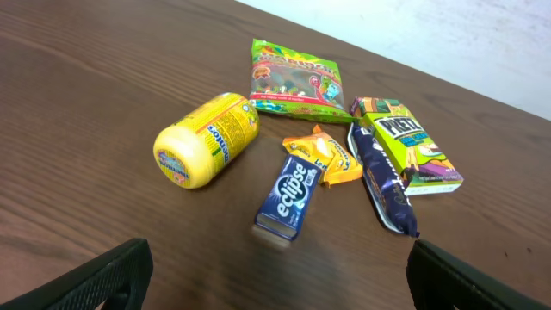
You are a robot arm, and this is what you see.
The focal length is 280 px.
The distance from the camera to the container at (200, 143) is 0.22 m.
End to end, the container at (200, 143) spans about 0.10 m.
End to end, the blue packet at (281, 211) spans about 0.08 m.
